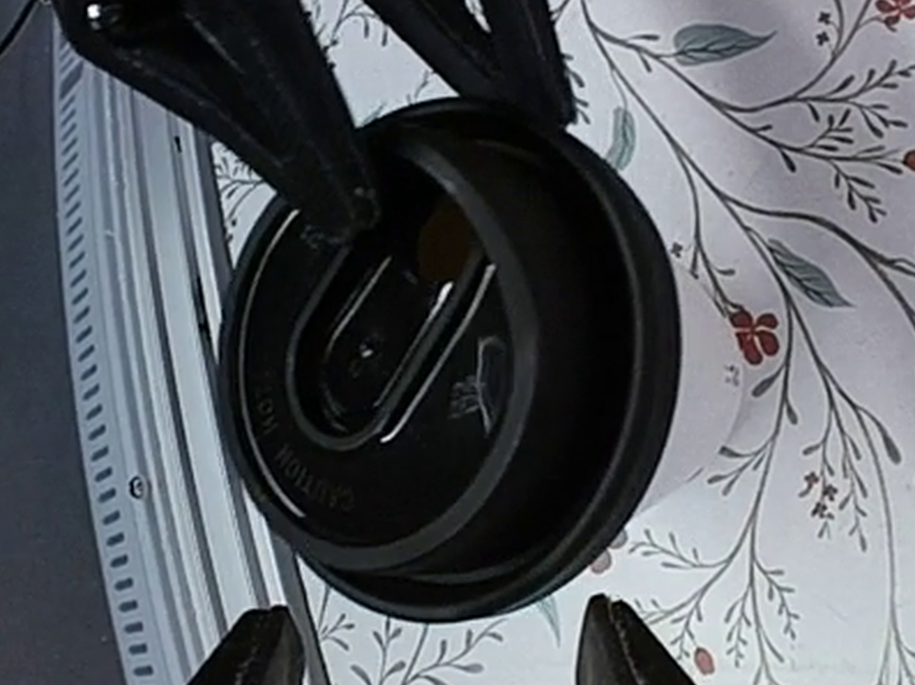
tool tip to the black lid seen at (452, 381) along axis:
1 in
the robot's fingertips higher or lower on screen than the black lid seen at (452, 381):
Lower
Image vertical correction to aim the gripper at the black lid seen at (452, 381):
Up
